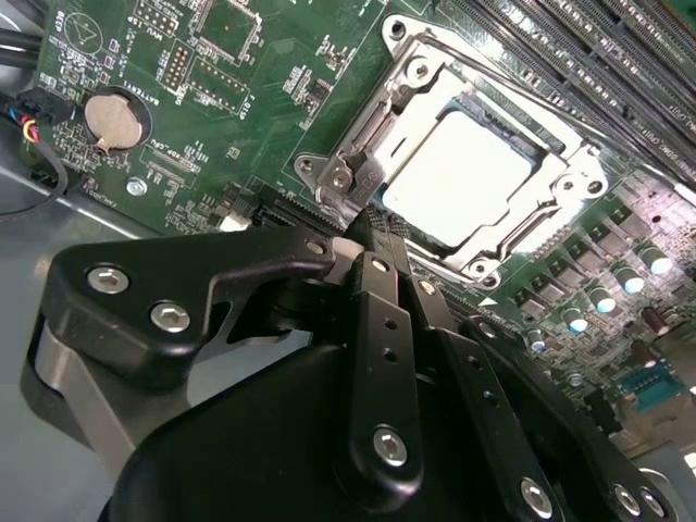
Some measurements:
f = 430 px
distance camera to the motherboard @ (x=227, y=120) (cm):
15
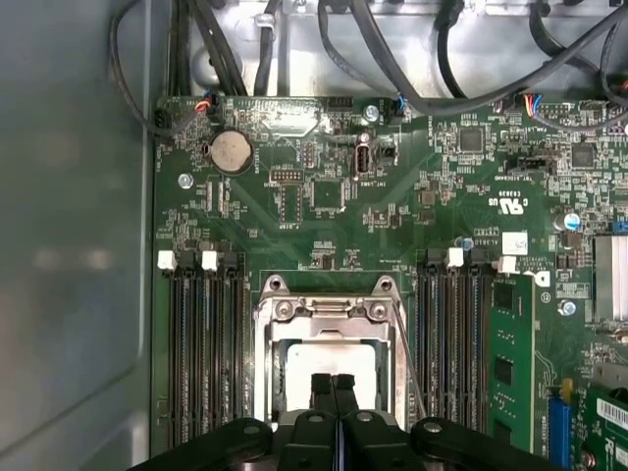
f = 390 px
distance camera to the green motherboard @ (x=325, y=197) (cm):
20
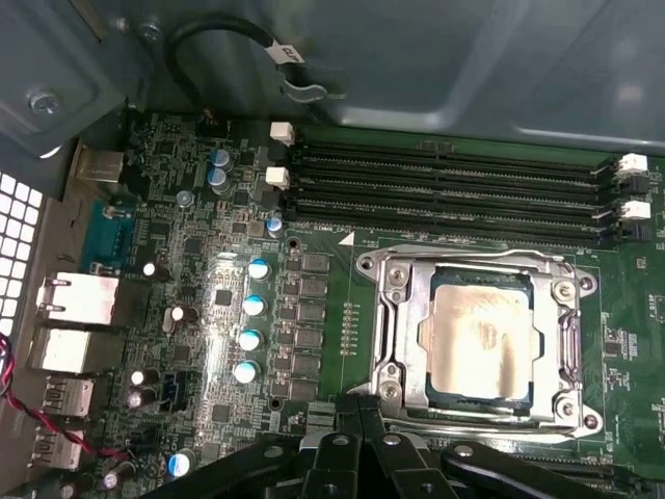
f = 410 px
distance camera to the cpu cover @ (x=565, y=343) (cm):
16
